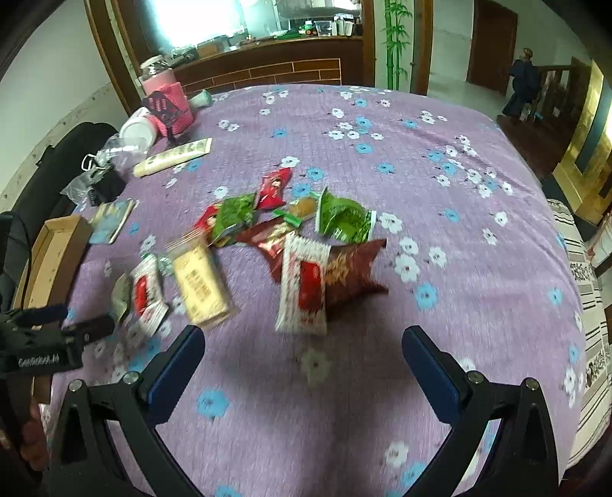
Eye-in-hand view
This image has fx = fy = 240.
[request] What's the distance to the white-and-red packet seen at x=304, y=283 from the camera position (centimetres)?
[reply] 16.4 cm
[request] The spot at pixel x=456, y=109 vs the dark red packet seen at x=352, y=272: is the first one farther from the camera? Write 1 for yes and 0 for no.
[reply] 1
[request] Is the pink container seen at x=180, y=101 less than 20 cm out from the lens? Write 1 for yes and 0 for no.
[reply] 0
